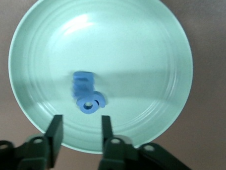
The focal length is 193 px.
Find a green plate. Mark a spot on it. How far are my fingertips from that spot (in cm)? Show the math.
Where the fingertips would meet: at (81, 132), depth ≈ 16.4 cm
Green plate: at (142, 28), depth ≈ 20.8 cm
Ahead = object depth − fingertip depth = 20.8 − 16.4 = 4.4 cm
Right of the fingertips ≈ 6.3 cm
Down from the fingertips ≈ -9.6 cm
Total distance = √(ahead² + right² + down²) = √(4.4² + 6.3² + (-9.6)²) = 12.3 cm
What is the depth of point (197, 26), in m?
0.211
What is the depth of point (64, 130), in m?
0.246
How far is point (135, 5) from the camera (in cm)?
19.7
